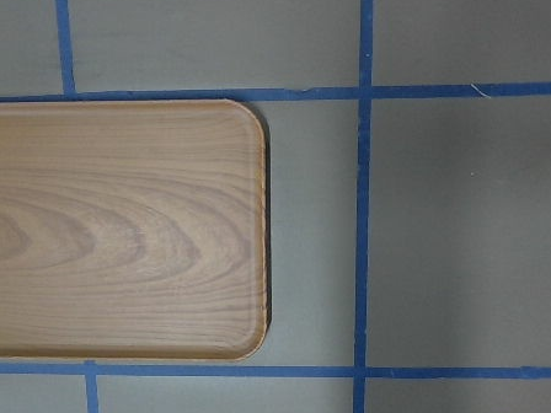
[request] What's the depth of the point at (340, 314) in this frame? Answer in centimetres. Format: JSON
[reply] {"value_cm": 49.5}
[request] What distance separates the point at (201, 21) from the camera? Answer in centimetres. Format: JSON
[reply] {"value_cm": 46.2}
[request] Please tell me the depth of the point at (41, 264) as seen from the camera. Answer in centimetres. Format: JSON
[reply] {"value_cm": 49.3}
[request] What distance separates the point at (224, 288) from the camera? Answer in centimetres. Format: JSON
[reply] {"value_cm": 49.2}
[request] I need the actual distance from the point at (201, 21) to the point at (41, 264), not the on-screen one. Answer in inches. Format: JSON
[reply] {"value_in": 9.8}
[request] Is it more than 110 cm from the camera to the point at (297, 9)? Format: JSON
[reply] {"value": false}
